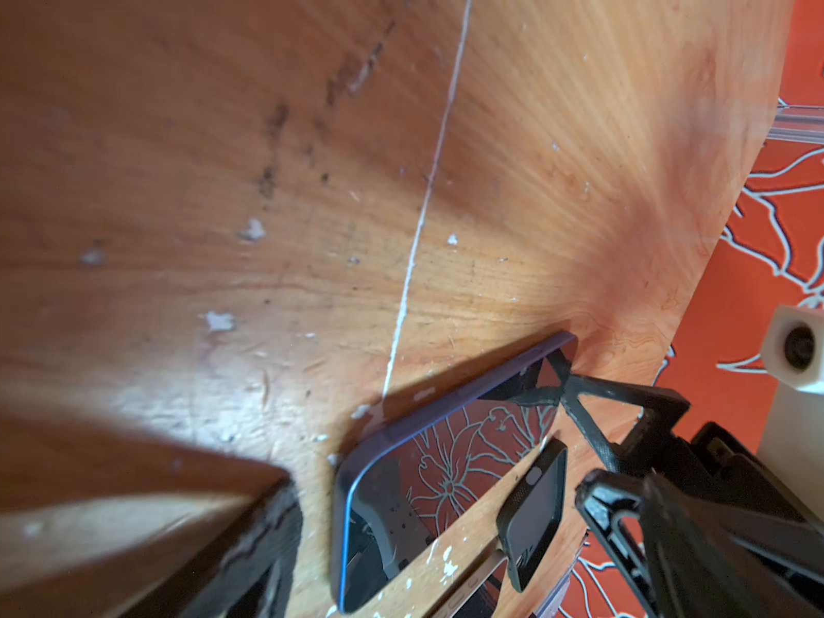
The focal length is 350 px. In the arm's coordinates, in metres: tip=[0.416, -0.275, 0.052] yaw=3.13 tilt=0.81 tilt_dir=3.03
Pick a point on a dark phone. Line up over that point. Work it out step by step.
Dark phone: at (426, 466)
Where the gripper would land: (394, 433)
Gap right in the image ≈ 0.009 m
Gap up in the image ≈ -0.023 m
Image right, in the arm's axes = (cos(yaw), sin(yaw)) = (cos(3.13), sin(3.13)) = (-1.000, 0.012)
Image up, in the arm's axes = (-sin(yaw), cos(yaw)) = (-0.012, -1.000)
Move = gap right · image right + gap up · image up = 0.009 · (-1.000, 0.012) + (-0.023) · (-0.012, -1.000) = (-0.009, 0.023) m
Goal = tip + move = (0.416, -0.275) + (-0.009, 0.023) = (0.407, -0.252) m
Distance to move = √((-0.009)² + 0.023²) = 0.025 m
Lined up before the move (within 0.02 m)? 0.025 ≥ 0.02, so no
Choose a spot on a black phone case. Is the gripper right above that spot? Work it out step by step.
Black phone case: at (553, 451)
Where the gripper would land: (394, 433)
Gap right in the image ≈ 0.123 m
Gap up in the image ≈ -0.127 m
Image right, in the arm's axes = (cos(yaw), sin(yaw)) = (cos(3.13), sin(3.13)) = (-1.000, 0.012)
Image up, in the arm's axes = (-sin(yaw), cos(yaw)) = (-0.012, -1.000)
Move = gap right · image right + gap up · image up = 0.123 · (-1.000, 0.012) + (-0.127) · (-0.012, -1.000) = (-0.121, 0.128) m
Goal = tip + move = (0.416, -0.275) + (-0.121, 0.128) = (0.295, -0.147) m
Distance to move = √((-0.121)² + 0.128²) = 0.176 m
Lined up (within 0.02 m)? 0.176 ≥ 0.02, so no
